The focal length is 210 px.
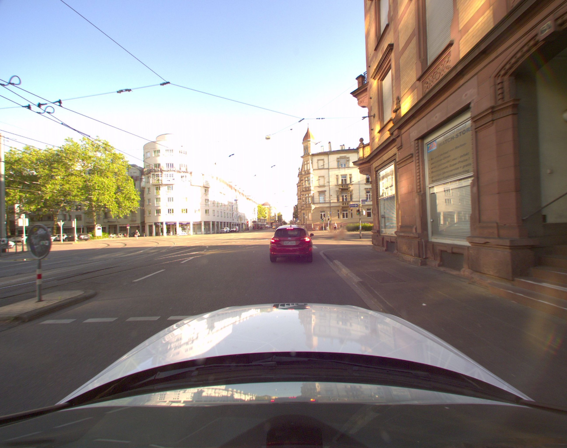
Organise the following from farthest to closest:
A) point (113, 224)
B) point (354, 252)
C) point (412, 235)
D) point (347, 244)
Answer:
point (113, 224) > point (347, 244) > point (354, 252) > point (412, 235)

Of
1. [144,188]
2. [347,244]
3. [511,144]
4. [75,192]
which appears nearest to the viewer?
[511,144]

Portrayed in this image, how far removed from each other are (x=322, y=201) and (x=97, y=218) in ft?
204

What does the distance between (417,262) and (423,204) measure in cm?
180

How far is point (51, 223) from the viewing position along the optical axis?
6034cm

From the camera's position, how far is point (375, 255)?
9.00m

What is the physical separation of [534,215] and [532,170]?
84 cm

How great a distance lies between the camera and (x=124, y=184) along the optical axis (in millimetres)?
48484

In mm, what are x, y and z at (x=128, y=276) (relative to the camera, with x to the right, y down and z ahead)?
(-4909, 1644, 6569)

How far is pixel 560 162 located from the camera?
13.4 ft

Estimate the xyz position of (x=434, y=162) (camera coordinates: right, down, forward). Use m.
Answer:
(4.28, -1.73, 6.19)

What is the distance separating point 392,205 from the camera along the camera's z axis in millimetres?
9686

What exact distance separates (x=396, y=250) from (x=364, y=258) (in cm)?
147

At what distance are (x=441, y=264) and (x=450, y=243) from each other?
760mm

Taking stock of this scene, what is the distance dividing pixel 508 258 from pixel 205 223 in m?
63.4

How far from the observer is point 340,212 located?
159ft

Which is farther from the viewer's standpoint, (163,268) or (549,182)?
(163,268)

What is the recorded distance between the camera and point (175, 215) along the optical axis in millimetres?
51428

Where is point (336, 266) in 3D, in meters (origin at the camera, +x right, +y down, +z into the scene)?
(1.74, 1.53, 7.43)

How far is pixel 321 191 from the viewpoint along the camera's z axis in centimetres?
4917

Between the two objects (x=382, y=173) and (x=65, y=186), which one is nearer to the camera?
(x=382, y=173)

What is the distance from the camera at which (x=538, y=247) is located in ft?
13.2

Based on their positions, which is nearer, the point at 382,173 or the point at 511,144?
the point at 511,144
